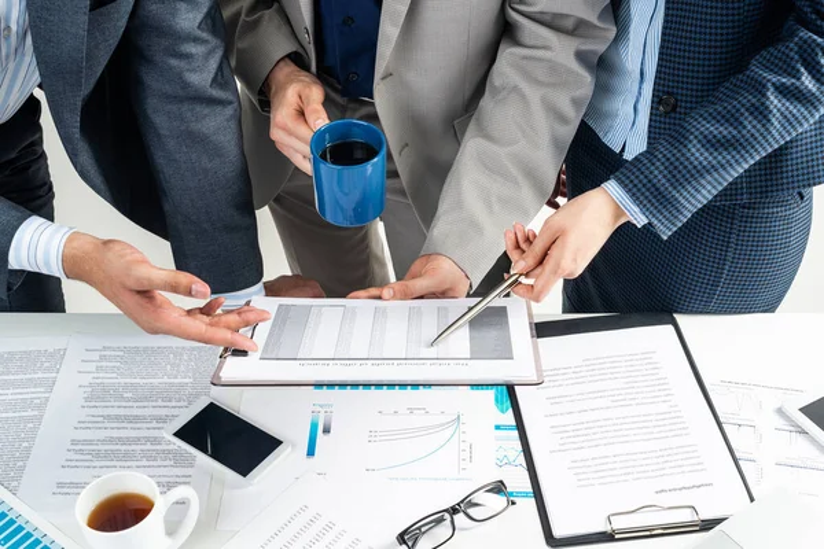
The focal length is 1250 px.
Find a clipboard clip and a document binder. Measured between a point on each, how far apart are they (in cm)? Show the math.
Clipboard clip: pixel (646, 527), depth ≈ 117.5 cm
Document binder: pixel (390, 356), depth ≈ 128.4 cm
Difference across the image ≈ 28.8 cm
Depth difference = 128.4 - 117.5 = 10.9 cm
Distance = √(difference across the image² + depth difference²) = √(28.8² + 10.9²) = 30.8 cm
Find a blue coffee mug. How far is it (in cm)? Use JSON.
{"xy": [349, 177], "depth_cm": 131.1}
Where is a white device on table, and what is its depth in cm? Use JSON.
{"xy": [227, 441], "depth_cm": 125.3}
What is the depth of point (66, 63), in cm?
131.2
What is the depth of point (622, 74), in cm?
143.9
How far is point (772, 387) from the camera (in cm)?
131.1
